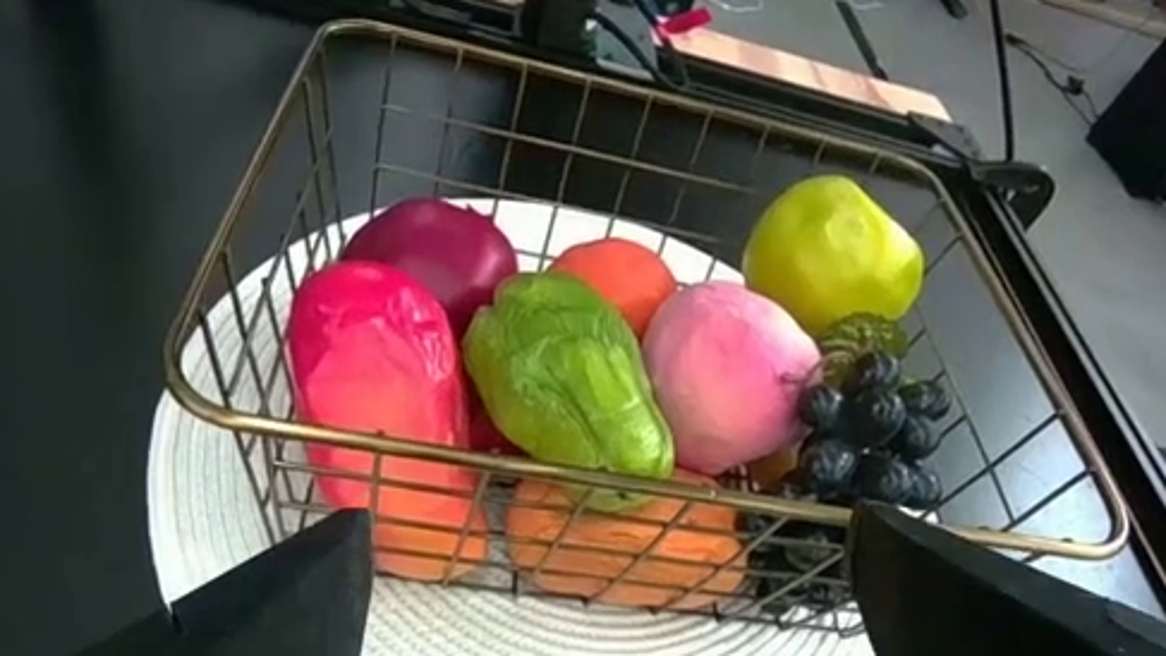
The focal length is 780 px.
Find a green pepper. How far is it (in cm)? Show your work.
Position in the image: (563, 372)
Edges: (489, 414), (640, 359)
Apparent size = sqrt((640 - 489)^2 + (414 - 359)^2) = 161 px
Real size: about 5.6 cm
Depth = focal length * real size / apparent size = 780 * 5.6 / 161 = 27.1 cm
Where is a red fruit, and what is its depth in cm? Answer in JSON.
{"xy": [372, 353], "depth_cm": 26.6}
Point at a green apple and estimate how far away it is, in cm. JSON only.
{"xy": [829, 250], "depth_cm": 31.7}
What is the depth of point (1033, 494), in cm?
42.4
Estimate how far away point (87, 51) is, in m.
0.471
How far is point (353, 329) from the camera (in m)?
0.268
